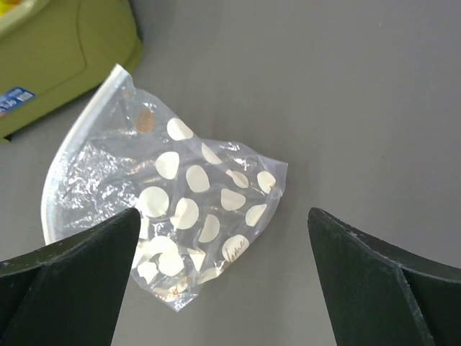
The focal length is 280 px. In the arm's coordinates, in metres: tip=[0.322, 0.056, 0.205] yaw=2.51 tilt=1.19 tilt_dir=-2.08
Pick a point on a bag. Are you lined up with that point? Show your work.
Bag: pixel (197, 223)
Going straight down, the gripper lands at: (272, 239)
Gap right in the picture ≈ -0.062 m
Gap up in the picture ≈ 0.010 m
Picture right, in the arm's axes = (cos(yaw), sin(yaw)) = (cos(2.51), sin(2.51)) = (-0.807, 0.590)
Picture up, in the arm's axes = (-sin(yaw), cos(yaw)) = (-0.590, -0.807)
Move = gap right × picture right + gap up × picture up = -0.062 × (-0.807, 0.590) + 0.010 × (-0.590, -0.807) = (0.044, -0.045) m
Goal = tip + move = (0.322, 0.056) + (0.044, -0.045) = (0.366, 0.011) m
Distance to move = √(0.044² + (-0.045)²) = 0.063 m
Lined up (within 0.02 m)? 0.063 ≥ 0.02, so no
